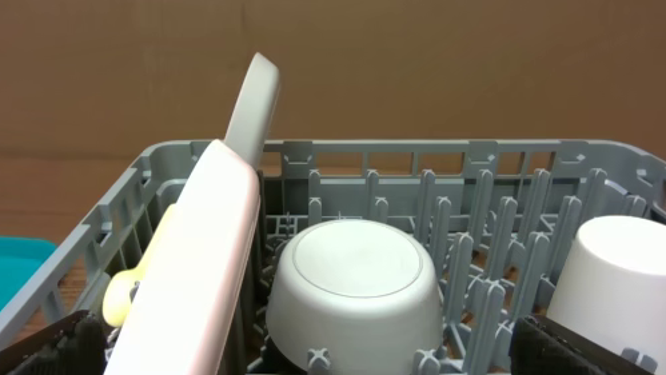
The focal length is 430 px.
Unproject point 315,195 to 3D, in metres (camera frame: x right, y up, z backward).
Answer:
(-0.019, -0.008, -0.462)

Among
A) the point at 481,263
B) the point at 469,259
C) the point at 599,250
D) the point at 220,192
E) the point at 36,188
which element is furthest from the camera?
the point at 36,188

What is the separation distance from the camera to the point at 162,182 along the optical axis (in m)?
0.433

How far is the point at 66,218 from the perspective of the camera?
1.606 ft

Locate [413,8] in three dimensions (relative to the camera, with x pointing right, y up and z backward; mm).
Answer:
(100, 226, -546)

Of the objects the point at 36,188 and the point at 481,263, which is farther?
the point at 36,188

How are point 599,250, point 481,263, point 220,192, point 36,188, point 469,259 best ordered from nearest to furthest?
point 220,192 → point 599,250 → point 469,259 → point 481,263 → point 36,188

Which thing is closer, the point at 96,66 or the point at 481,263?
the point at 481,263

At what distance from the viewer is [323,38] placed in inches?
22.26

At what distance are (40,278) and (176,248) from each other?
0.180 meters

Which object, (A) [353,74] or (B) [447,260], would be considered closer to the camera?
(B) [447,260]

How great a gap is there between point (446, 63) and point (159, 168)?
1.259 feet

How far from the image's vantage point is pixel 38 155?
2.153 ft

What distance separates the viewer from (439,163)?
46.4 centimetres

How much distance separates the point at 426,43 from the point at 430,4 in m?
0.047

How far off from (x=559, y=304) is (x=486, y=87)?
0.378m

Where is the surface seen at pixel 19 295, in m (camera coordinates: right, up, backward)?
(-0.171, -0.059, -0.226)

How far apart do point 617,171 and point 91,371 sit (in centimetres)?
50.1

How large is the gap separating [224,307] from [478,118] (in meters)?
0.558

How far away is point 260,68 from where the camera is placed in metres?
0.284

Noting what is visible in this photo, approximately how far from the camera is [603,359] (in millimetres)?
73

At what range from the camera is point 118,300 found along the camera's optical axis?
305 mm

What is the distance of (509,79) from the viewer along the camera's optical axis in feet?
1.903
